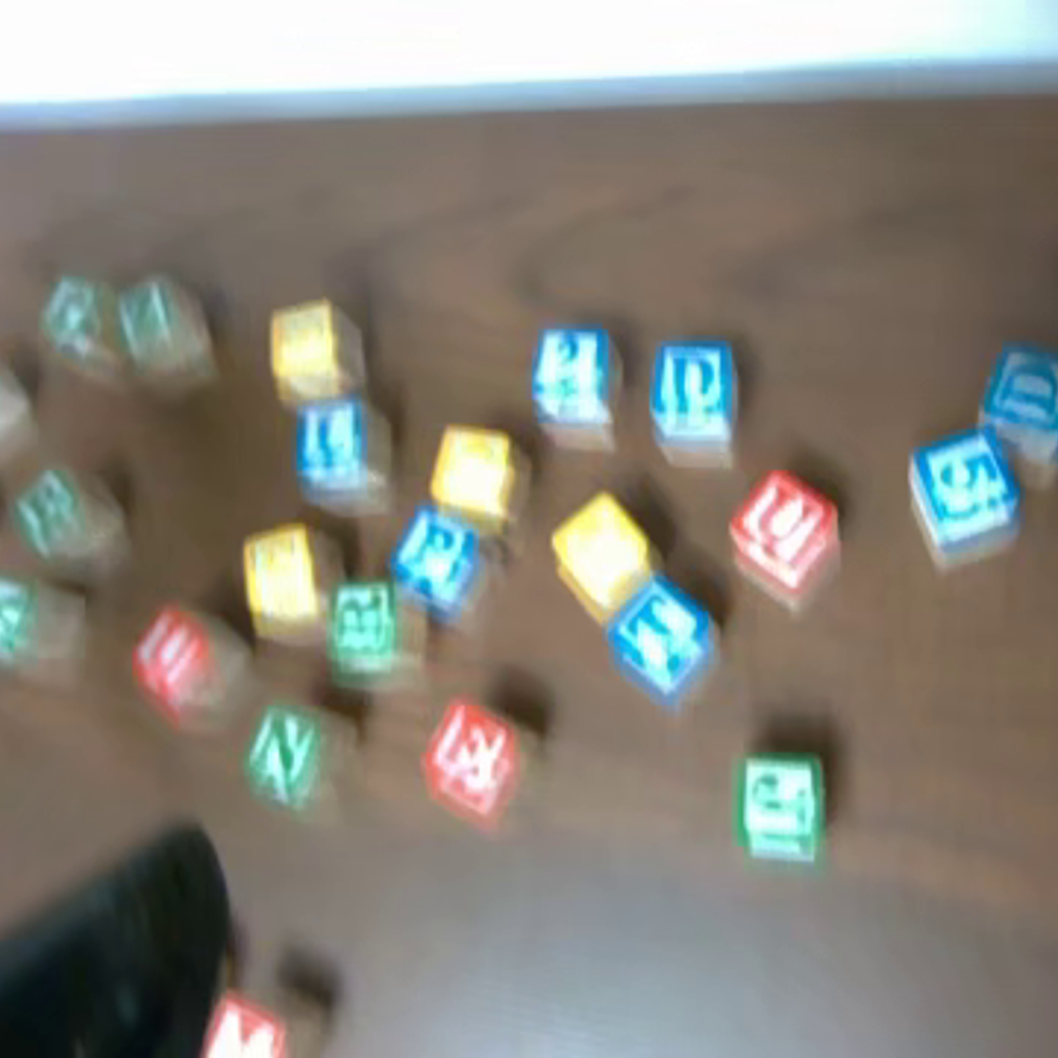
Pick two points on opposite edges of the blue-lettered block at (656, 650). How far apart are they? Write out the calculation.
True size ~ 3.7 cm
Opposite edges: (632, 680), (696, 602)
Size in pixels = sqrt((696 - 632)**2 + (680 - 602)**2) = 101 px
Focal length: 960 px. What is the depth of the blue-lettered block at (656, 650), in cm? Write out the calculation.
Depth = focal length * true size / size in pixels = 960 * 3.7 / 101 = 35.2 cm
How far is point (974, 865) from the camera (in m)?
0.339
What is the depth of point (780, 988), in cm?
34.3
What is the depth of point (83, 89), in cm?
54.0
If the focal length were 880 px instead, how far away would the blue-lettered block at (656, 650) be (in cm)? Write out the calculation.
Depth = focal length * true size / size in pixels = 880 * 3.7 / 101 = 32.2 cm
